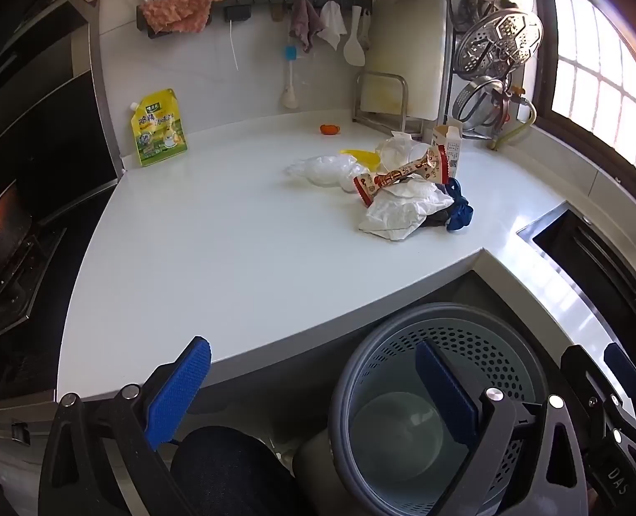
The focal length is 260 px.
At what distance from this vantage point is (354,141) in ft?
1.752

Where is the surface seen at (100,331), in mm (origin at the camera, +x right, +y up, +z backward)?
(-209, -68, -169)

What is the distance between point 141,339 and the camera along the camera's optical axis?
0.557 feet

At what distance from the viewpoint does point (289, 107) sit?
598mm

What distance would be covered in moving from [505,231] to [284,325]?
32.5cm

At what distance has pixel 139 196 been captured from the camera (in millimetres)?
366

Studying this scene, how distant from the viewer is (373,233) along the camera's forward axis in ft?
0.894

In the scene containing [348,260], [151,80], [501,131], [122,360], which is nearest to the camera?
[122,360]

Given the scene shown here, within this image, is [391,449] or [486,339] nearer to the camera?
[486,339]

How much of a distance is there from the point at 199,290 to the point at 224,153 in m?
0.381

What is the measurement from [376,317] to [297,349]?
0.261 feet

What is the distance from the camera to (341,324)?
206mm

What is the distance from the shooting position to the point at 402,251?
25.2 cm

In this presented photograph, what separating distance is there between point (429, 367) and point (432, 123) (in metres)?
0.644

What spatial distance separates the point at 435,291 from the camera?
11.09 inches

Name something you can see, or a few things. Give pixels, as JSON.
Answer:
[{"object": "stove hood", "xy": [36, 128]}]

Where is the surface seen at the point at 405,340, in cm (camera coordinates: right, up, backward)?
(11.3, -10.5, -30.1)

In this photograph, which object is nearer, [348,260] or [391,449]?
[348,260]
